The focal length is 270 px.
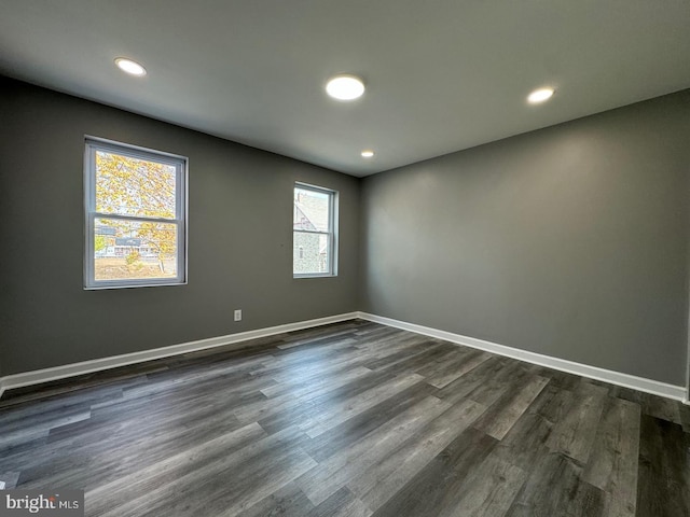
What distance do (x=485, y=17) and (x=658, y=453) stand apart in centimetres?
279

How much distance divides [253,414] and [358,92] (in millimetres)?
2689

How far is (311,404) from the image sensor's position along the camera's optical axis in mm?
2055

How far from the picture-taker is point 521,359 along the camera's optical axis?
3.07 metres

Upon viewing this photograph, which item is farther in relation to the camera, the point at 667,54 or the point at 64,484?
the point at 667,54

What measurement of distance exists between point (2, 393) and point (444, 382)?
12.1 feet

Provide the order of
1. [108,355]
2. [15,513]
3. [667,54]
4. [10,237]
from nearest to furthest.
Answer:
[15,513], [667,54], [10,237], [108,355]

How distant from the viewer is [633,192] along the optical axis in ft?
7.99

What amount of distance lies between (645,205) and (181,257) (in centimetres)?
468

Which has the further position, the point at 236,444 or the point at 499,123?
the point at 499,123

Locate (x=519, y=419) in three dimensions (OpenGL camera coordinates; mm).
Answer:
(1261, -1168, -1929)

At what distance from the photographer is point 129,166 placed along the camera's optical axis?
2785 millimetres

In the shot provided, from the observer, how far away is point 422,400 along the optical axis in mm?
2166

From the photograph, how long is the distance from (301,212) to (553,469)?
384 centimetres

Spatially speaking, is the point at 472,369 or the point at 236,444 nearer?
the point at 236,444

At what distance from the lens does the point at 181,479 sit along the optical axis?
53.1 inches

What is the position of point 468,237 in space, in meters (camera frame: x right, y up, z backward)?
(1.64, 0.28, -3.54)

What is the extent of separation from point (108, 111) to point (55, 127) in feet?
1.45

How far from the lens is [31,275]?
7.52 ft

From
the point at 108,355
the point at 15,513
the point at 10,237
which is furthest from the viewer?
the point at 108,355

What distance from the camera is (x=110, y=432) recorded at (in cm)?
171

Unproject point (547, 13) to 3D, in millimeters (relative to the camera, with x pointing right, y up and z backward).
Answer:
(1149, 1394, -1514)

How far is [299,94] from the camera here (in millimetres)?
2338
